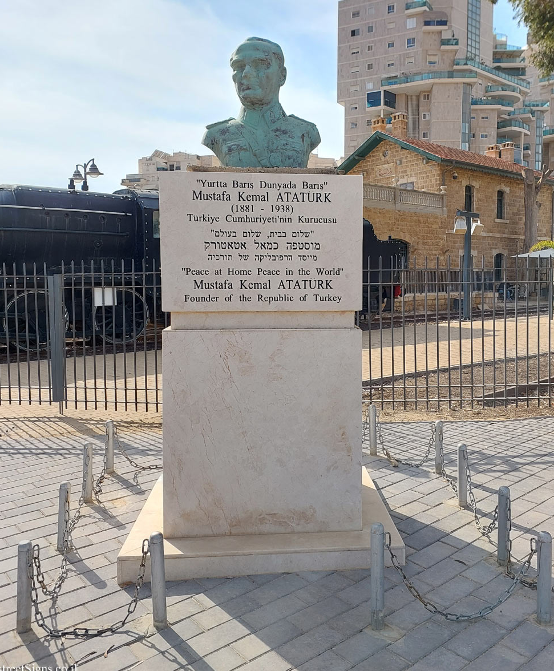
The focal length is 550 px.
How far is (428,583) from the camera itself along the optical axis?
3.07 metres

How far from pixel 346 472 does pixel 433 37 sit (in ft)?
221

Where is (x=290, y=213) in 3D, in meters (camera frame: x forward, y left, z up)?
(3.31, -0.08, 0.73)

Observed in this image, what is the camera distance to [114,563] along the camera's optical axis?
3.34 m

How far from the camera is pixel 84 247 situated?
1250 cm

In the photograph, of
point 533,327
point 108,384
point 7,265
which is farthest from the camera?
point 533,327

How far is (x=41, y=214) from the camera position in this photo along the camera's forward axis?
1171 cm

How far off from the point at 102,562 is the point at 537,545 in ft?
8.00

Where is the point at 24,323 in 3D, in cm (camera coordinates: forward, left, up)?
(1193, 546, 25)

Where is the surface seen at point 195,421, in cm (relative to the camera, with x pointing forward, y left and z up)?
(334, 49, -52)

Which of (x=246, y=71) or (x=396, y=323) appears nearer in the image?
(x=246, y=71)

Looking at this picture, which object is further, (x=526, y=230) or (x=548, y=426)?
(x=526, y=230)

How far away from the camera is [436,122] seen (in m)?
55.4

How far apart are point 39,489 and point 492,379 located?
730 centimetres

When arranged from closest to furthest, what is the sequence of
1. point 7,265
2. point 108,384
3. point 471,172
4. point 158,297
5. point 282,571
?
point 282,571 < point 108,384 < point 7,265 < point 158,297 < point 471,172

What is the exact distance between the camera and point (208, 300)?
3.29 meters

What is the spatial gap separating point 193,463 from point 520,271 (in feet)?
95.7

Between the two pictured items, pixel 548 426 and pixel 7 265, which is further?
pixel 7 265

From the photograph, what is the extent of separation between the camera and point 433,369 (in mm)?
9981

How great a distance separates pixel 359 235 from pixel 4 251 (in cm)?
1009

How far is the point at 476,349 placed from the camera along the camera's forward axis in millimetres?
12443

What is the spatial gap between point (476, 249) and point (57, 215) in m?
24.1

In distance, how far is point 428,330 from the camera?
16.6 meters
